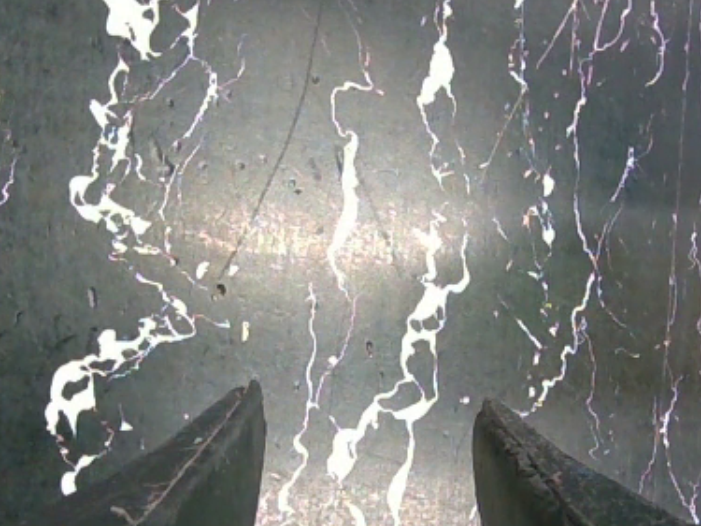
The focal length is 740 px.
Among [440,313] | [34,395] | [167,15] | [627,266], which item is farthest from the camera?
[627,266]

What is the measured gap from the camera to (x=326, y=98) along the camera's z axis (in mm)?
299

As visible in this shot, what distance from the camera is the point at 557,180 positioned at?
0.326 meters

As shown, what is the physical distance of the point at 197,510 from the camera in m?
0.095

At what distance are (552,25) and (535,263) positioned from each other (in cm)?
10.6

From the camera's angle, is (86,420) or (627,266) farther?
(627,266)

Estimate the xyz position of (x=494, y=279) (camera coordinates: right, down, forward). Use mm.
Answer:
(62, 7, 314)

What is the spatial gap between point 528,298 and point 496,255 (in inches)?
0.95

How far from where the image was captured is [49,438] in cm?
26.3

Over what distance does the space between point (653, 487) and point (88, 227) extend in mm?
272

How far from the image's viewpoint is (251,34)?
0.957 ft

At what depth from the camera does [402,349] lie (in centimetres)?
30.1

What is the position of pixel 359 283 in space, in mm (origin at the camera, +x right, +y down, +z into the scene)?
(4, 9, 298)

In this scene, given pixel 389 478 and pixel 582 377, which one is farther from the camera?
pixel 582 377

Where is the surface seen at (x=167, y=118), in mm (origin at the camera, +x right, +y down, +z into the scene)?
(-68, -54, 281)

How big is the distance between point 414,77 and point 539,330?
0.395 feet

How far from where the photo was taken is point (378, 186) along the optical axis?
303mm

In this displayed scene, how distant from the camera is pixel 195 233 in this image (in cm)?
28.1

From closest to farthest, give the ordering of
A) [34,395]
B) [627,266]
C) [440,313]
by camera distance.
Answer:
[34,395] < [440,313] < [627,266]

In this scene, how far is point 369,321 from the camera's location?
298 millimetres

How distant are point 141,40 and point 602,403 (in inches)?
9.68

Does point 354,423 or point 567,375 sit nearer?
point 354,423

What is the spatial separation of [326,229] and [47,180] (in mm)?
104
